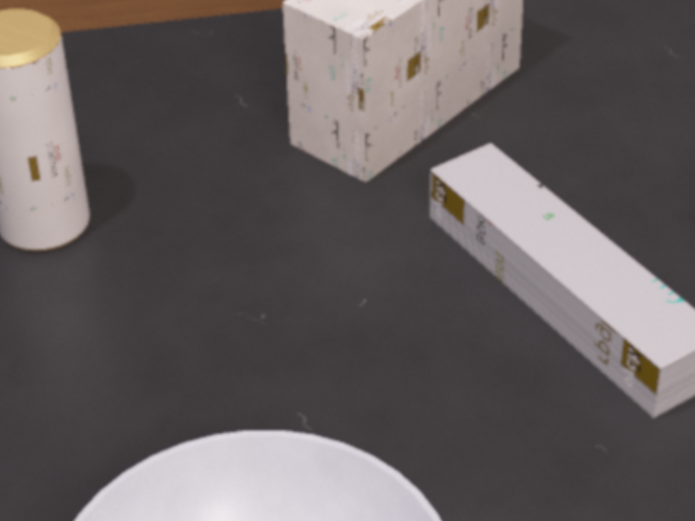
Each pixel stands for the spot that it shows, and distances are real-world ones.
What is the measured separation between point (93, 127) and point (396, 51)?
0.208 meters

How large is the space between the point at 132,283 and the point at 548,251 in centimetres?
23.2

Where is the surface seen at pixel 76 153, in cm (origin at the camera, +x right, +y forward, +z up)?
(-15.2, 92.5, 6.0)

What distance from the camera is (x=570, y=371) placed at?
86.5cm

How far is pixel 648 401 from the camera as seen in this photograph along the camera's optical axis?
836mm

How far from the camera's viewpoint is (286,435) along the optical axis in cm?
77.0

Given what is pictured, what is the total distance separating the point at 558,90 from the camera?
3.461 ft

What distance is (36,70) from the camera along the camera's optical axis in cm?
86.6

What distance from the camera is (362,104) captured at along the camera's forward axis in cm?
95.0

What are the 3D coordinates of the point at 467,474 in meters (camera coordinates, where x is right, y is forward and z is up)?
(0.059, 0.813, -0.105)

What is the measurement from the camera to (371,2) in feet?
3.106

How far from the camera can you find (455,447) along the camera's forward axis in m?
0.827
